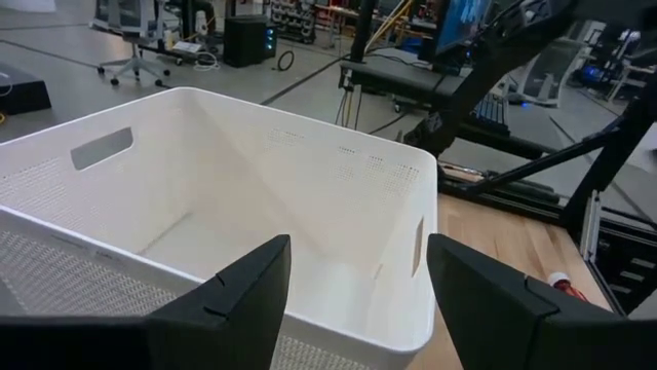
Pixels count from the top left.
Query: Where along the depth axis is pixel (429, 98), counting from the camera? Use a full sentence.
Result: Measured from the camera, pixel (429, 98) is 1076 millimetres away.
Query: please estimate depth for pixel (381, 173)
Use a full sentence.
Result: In camera coordinates, pixel (381, 173) has a depth of 444 millimetres.
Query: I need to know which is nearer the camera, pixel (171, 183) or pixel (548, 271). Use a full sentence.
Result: Of pixel (171, 183) and pixel (548, 271), the camera is closer to pixel (171, 183).
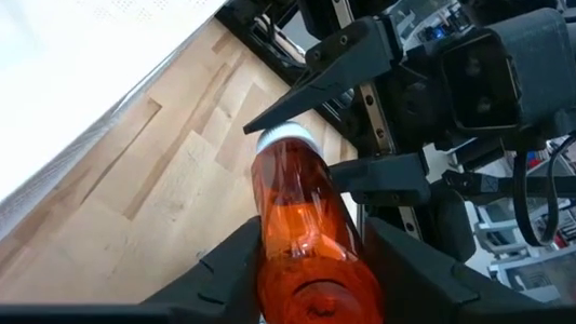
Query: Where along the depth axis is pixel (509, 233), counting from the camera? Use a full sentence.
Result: Measured from the camera, pixel (509, 233) is 2294 millimetres away.
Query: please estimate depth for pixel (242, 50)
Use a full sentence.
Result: In camera coordinates, pixel (242, 50) has a depth of 634 millimetres.
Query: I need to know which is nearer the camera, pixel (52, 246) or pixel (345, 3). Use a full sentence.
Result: Of pixel (52, 246) and pixel (345, 3), the camera is closer to pixel (345, 3).
